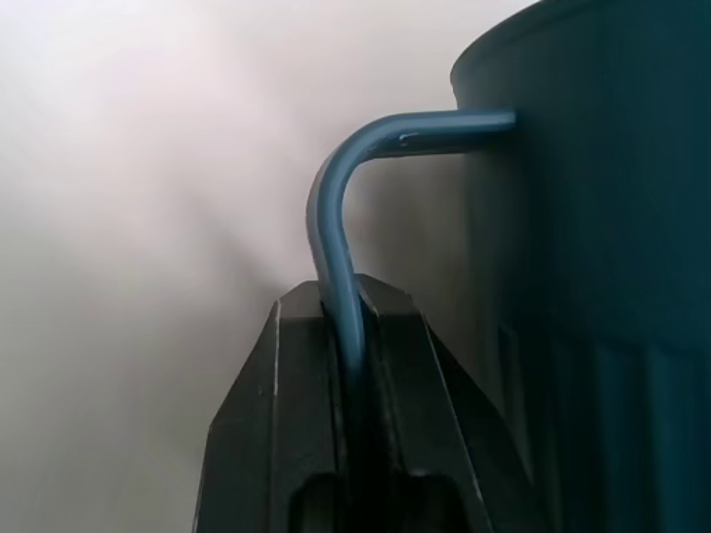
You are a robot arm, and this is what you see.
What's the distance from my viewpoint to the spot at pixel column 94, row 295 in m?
Approximately 0.108m.

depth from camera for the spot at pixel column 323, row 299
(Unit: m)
Approximately 0.072m.

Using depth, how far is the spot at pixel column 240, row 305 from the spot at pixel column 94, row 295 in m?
Approximately 0.029m.

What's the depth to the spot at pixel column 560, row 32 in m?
Approximately 0.071m.

